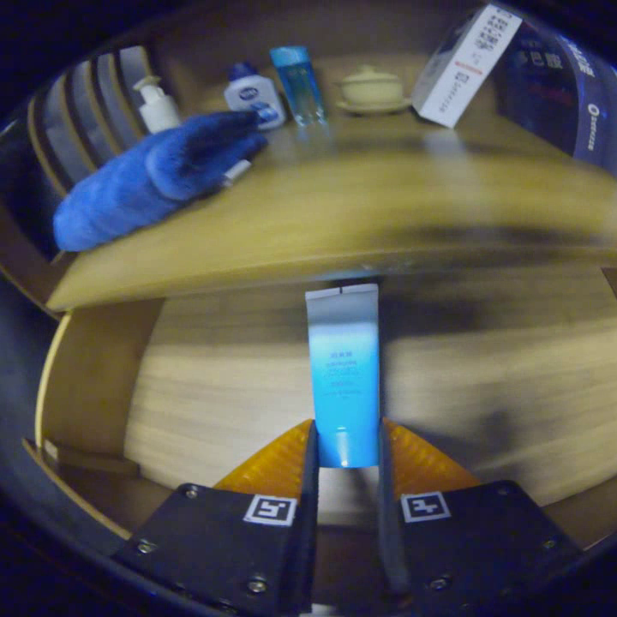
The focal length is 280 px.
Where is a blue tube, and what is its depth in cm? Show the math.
Position in the image: (344, 354)
Endpoints: (311, 376), (379, 375)
Size in the image = √((379 - 311)² + (376 - 375)²) = 68 px
Real size ≈ 3.6 cm
Depth = focal length · real size / size in the image = 280 · 3.6 / 68 = 14.8 cm
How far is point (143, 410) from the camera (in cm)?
20.4
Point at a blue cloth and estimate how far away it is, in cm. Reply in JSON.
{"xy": [169, 170], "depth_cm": 11.0}
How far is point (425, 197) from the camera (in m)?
0.119
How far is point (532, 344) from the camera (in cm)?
18.8
